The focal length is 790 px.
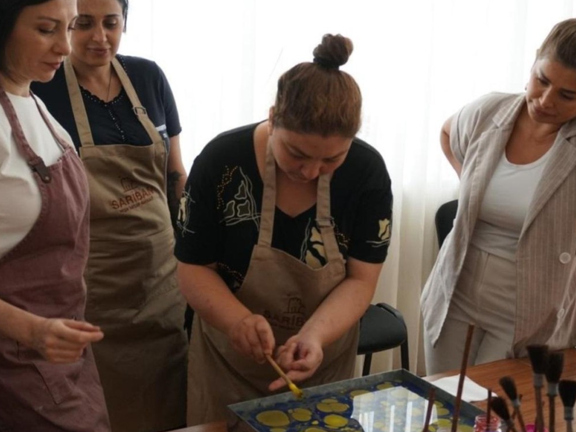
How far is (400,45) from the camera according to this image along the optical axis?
3474mm

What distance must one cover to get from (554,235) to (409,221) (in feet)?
5.23

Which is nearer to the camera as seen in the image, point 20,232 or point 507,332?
point 20,232

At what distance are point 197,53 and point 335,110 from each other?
5.17 ft

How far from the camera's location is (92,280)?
228 cm

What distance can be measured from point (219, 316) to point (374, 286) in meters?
0.38

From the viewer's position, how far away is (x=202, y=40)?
302 cm

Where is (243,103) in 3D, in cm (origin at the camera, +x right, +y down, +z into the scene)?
(-18, -44, 313)

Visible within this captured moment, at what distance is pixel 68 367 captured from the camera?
165 cm

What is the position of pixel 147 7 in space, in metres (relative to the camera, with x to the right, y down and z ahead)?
(-0.51, -0.75, 2.88)

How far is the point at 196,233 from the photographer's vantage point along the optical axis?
1758mm

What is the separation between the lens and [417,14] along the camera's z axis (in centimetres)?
347

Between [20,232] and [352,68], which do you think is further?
[352,68]

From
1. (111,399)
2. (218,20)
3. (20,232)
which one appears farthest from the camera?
(218,20)

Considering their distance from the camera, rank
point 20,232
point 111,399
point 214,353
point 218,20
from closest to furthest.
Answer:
point 20,232
point 214,353
point 111,399
point 218,20

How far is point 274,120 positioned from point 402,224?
2094 millimetres

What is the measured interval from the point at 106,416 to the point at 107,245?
0.65 meters

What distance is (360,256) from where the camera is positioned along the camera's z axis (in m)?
1.83

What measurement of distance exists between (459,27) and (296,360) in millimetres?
2409

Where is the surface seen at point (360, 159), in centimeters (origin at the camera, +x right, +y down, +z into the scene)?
(16, -13, 180)

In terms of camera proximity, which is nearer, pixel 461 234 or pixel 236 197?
pixel 236 197

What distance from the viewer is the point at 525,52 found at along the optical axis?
3816 mm

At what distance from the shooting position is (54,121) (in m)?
1.79
